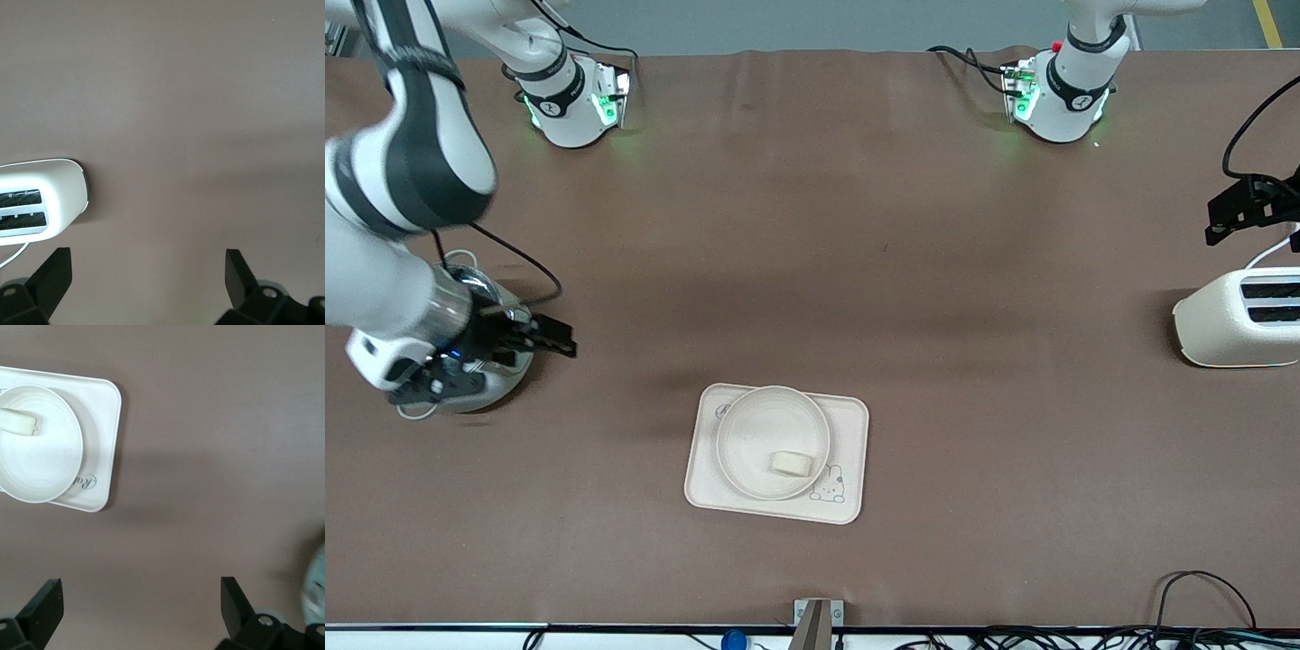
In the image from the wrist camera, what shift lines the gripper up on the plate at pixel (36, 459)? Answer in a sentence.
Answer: Depth aside, aligning with the plate at pixel (36, 459) needs a move of 20.6 cm to the left and 6.7 cm up.
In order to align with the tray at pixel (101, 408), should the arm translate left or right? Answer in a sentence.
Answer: Aligning the TCP with the tray at pixel (101, 408) requires a shift to the left.
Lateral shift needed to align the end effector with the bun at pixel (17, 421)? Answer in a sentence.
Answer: In the left-right direction, the bun at pixel (17, 421) is displaced from the claw by 23.1 cm to the left.
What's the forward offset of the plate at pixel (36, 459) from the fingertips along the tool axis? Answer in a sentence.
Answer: The plate at pixel (36, 459) lies ahead of the gripper tips, along the gripper axis, by 32.8 cm.
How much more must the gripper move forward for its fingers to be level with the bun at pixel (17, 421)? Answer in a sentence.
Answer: Moving straight along its axis, the tool tip reaches the level of the bun at pixel (17, 421) after 31.2 cm.
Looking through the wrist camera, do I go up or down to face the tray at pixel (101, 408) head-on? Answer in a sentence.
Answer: Going by the hand-eye camera, the hand must shift toward the tray at pixel (101, 408) up.
